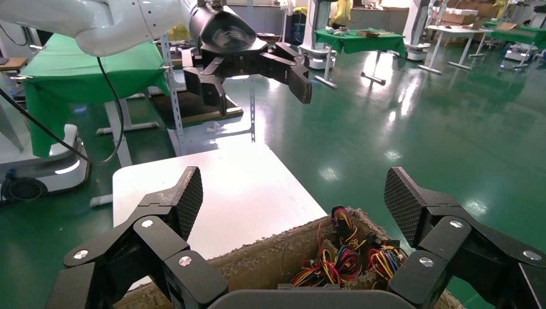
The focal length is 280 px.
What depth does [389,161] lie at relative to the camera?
2261 mm

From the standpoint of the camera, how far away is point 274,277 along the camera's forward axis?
1.407ft

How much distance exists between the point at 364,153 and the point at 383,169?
9.71 inches

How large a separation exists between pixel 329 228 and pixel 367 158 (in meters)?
1.941

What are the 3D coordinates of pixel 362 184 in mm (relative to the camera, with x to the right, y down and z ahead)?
(627, 191, 2006)

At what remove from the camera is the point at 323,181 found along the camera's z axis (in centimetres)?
203.6

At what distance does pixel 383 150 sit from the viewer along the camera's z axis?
2.392 m

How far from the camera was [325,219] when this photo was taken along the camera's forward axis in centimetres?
45.5

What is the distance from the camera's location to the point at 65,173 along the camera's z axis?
1705 mm

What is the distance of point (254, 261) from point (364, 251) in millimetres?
181

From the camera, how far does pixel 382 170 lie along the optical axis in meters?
2.145

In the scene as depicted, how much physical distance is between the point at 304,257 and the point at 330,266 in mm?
65

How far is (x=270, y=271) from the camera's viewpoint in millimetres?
421

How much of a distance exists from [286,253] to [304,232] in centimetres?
4.1

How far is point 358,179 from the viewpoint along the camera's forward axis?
2062 mm

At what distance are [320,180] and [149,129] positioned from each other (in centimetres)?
155.3

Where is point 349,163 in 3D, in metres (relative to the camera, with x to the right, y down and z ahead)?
(0.586, 0.048, 2.217)

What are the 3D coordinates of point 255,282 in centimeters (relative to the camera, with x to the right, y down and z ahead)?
(-2.8, 18.5, 41.3)
